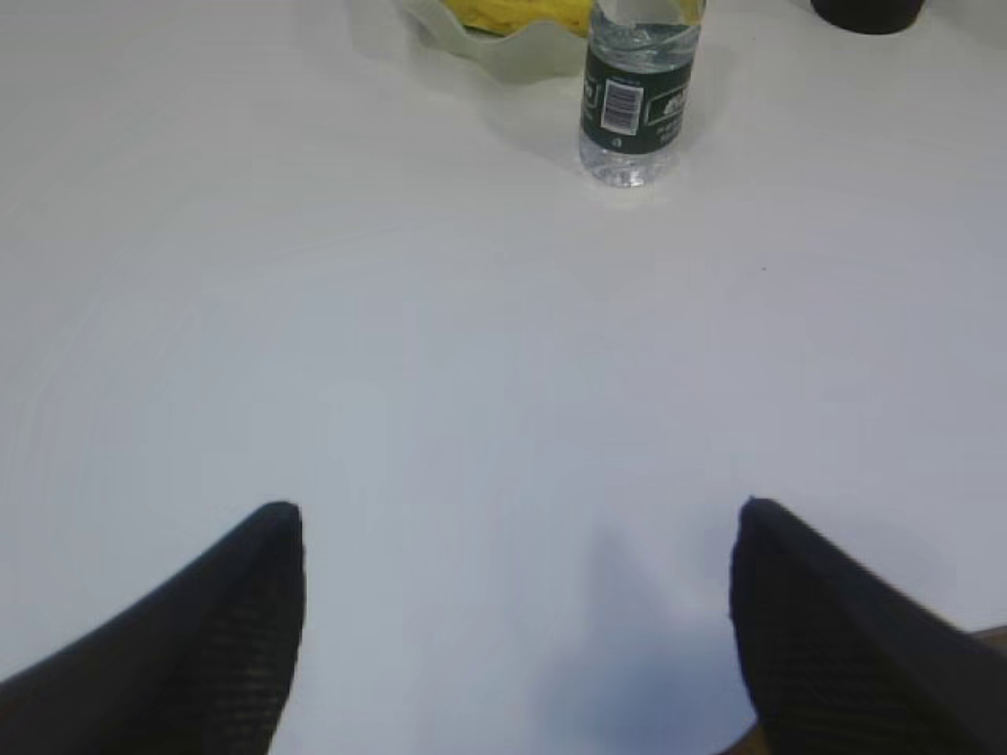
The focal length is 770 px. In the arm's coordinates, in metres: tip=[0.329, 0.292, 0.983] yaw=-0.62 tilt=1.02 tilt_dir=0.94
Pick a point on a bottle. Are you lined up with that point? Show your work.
Bottle: at (638, 104)
Where the gripper would land if lowered vertically: below the picture
Offset right in the picture ≈ 0.072 m
Offset up in the picture ≈ 0.319 m
Picture right, in the arm's axes = (cos(yaw), sin(yaw)) = (cos(-0.62), sin(-0.62)) = (0.814, -0.581)
Picture up, in the arm's axes = (-sin(yaw), cos(yaw)) = (0.581, 0.814)
Move = offset right × picture right + offset up × picture up = 0.072 × (0.814, -0.581) + 0.319 × (0.581, 0.814) = (0.244, 0.218) m
New position = tip + move = (0.329, 0.292) + (0.244, 0.218) = (0.573, 0.510) m
Distance to move = √(0.244² + 0.218²) = 0.327 m
Lined up (within 0.02 m)? 0.327 ≥ 0.02, so no
